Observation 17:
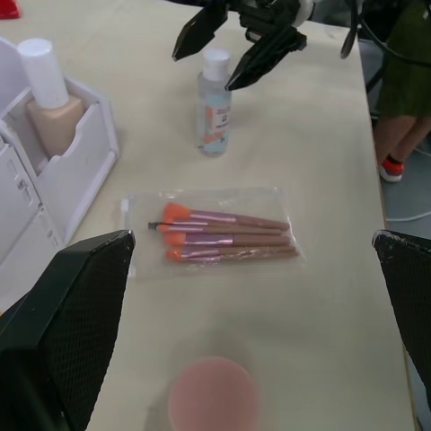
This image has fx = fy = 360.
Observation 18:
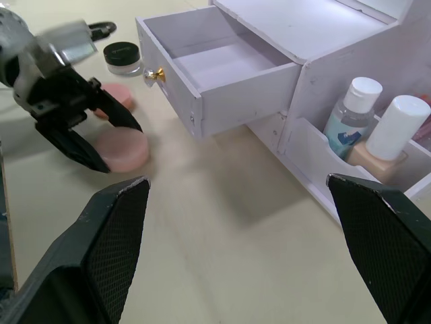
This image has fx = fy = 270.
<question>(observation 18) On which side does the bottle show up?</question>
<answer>right</answer>
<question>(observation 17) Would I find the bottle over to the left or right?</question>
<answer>left</answer>
